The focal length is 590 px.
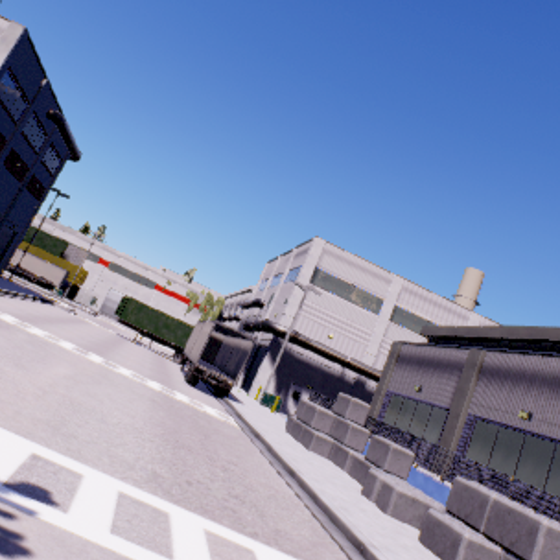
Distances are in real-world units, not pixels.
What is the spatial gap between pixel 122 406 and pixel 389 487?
829cm

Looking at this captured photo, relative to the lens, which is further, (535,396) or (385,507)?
(535,396)

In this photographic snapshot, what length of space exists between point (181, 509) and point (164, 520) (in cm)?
97

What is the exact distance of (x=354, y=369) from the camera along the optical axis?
171 ft

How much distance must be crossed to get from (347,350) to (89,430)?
1679 inches

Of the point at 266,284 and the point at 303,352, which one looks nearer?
the point at 303,352

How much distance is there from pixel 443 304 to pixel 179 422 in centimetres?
4096

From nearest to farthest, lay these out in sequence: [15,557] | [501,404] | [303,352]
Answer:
1. [15,557]
2. [501,404]
3. [303,352]

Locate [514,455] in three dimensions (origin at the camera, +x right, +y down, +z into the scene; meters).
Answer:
(7.48, 5.44, 20.45)

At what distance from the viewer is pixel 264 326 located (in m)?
52.1

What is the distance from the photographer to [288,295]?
5539 cm

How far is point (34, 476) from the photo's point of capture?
26.6 ft

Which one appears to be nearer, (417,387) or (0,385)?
(0,385)

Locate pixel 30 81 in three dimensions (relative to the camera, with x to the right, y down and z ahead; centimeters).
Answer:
(-1771, -1405, 3925)

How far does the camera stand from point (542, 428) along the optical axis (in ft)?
63.9

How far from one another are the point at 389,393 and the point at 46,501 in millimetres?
25162

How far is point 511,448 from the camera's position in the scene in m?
20.8

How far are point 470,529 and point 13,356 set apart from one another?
12.6m

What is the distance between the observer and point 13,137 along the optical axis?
134 ft

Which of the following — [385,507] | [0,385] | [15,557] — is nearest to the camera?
[15,557]

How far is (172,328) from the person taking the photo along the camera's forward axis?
5574 cm

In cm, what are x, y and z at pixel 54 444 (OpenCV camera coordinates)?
(-372, 262, 1002)

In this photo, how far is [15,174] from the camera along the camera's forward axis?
4591 centimetres
